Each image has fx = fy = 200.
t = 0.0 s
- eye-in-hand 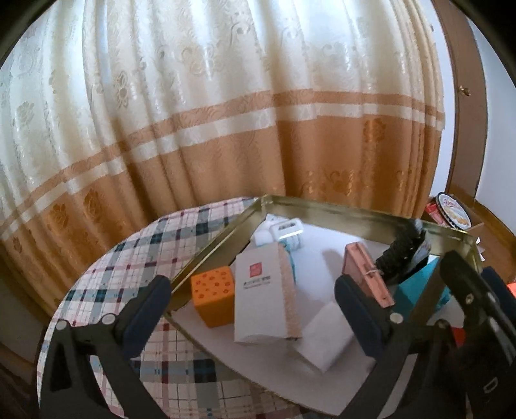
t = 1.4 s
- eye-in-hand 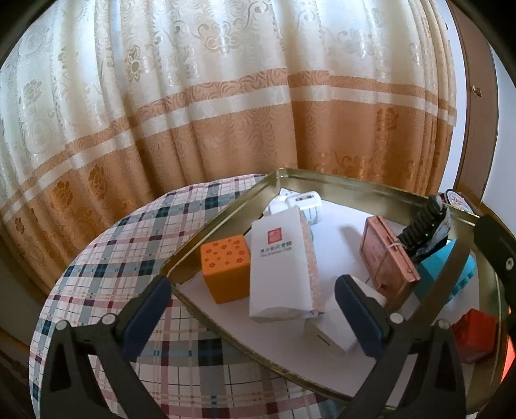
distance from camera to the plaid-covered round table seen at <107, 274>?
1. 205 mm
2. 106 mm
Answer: 1
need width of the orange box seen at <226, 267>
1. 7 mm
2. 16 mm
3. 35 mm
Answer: 3
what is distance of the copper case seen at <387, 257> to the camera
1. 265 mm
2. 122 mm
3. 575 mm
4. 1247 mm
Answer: 2
